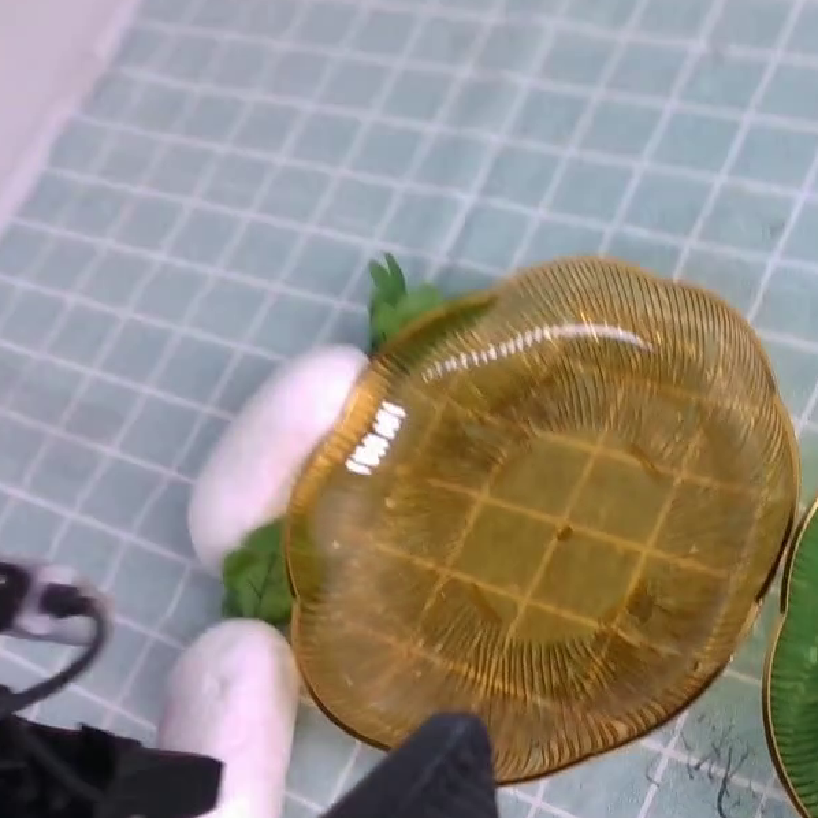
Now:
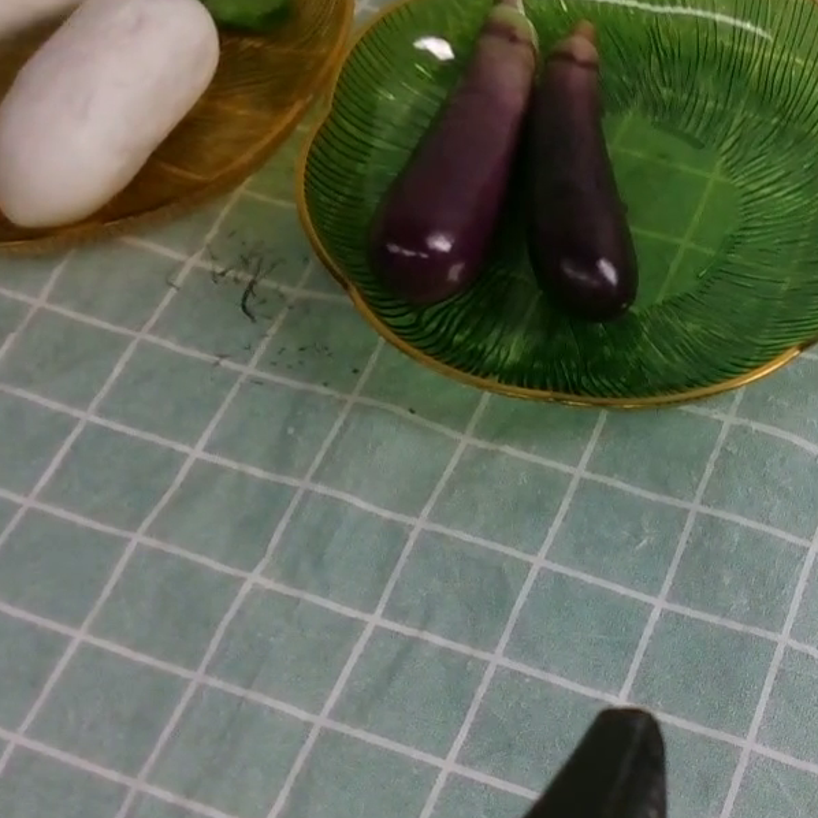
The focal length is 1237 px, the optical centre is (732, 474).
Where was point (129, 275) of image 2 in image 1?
[614, 769]
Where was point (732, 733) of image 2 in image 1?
out of view
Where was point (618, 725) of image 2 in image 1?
on the gripper
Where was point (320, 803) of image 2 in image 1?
out of view
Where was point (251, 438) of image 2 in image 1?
out of view
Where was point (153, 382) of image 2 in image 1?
out of view
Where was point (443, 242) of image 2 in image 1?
out of view
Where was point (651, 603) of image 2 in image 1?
out of view
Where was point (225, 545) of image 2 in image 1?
out of view
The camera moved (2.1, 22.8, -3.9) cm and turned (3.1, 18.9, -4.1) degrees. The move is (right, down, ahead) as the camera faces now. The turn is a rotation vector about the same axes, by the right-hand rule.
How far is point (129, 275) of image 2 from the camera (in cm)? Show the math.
In image 1: (614, 769)
Lens distortion: small
With the camera's turn undone = (614, 769) rotated by (-3.1, -18.9, 4.1) degrees = (140, 848)
Parallax in y = 848 − 275 = 573 px
Pixels from centre = 848 − 474 = 374 px
Depth = (focal length × move down − pixels from centre × move ahead) ÷ parallax = (1237 × 22.8 − 374 × (-3.9)) ÷ 573 = (28203.6 − (-1458.6)) ÷ 573 = 29662.2 ÷ 573 = 51.8 cm
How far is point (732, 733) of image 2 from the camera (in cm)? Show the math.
In image 1: out of view, so can't triangulate
Depth ≈ 43.3 cm
